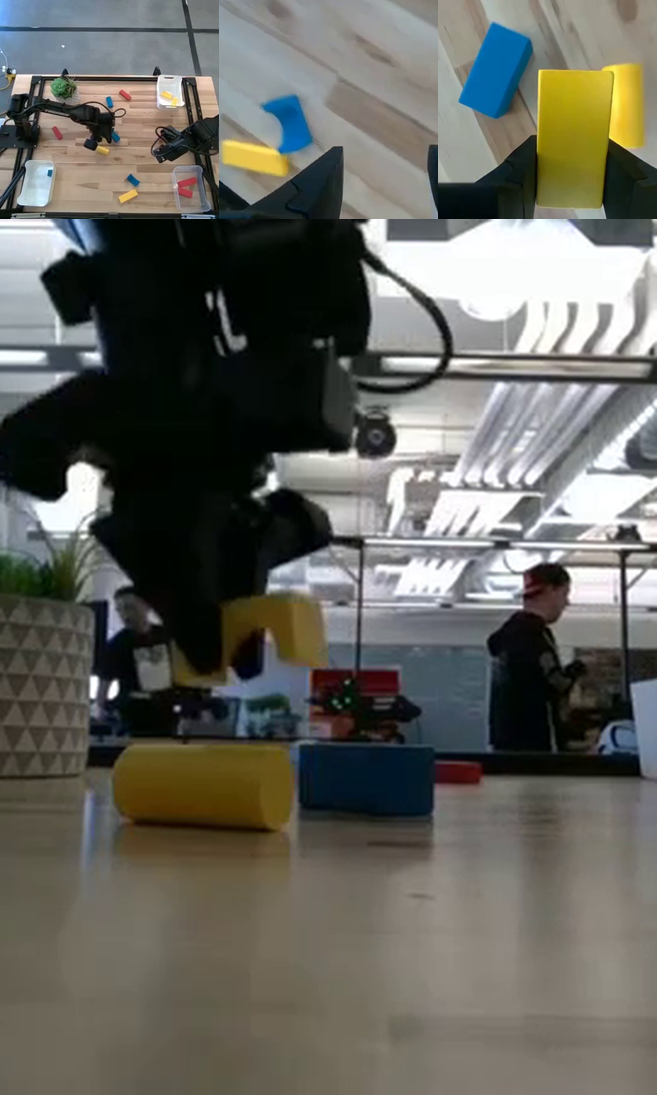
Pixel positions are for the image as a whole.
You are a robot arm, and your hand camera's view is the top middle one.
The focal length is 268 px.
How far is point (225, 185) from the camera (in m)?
0.376
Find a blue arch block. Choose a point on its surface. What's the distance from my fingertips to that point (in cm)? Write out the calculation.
Where the fingertips would meet: at (387, 156), depth ≈ 10.9 cm
Blue arch block: at (287, 123), depth ≈ 31.2 cm
Forward = object depth − fingertip depth = 31.2 − 10.9 = 20.3 cm
Right of the fingertips ≈ -9.8 cm
Down from the fingertips ≈ -0.4 cm
Straight-line distance = √(forward² + right² + down²) = √(20.3² + (-9.8)² + (-0.4)²) = 22.5 cm
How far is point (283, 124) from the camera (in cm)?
31.4
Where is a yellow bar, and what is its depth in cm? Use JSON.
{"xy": [255, 158], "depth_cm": 33.5}
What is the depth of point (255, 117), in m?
0.340
